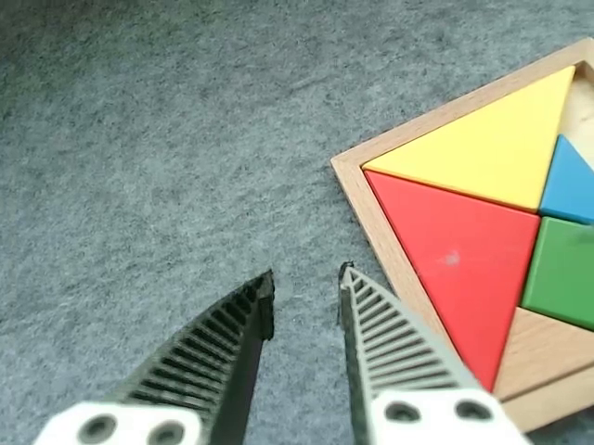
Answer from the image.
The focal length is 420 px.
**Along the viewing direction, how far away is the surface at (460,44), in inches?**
~7.9 in.

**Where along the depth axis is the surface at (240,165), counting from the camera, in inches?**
~8.1 in.

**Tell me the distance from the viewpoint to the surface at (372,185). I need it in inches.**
~6.9 in.

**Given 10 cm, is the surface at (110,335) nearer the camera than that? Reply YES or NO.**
NO.

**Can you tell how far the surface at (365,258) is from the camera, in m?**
~0.174 m.

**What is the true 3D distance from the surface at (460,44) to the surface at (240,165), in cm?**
~12.1 cm.

